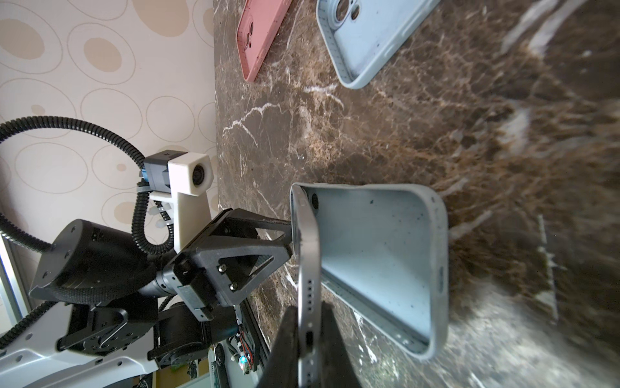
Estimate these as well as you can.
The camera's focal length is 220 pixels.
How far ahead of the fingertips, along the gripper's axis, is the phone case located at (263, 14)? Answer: 9.9 inches.
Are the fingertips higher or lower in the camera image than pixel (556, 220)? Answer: The fingertips are lower in the camera image.
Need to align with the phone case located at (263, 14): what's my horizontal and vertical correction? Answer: That's 2.0 inches left and 5.8 inches up.
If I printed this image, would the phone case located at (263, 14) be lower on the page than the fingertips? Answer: No.
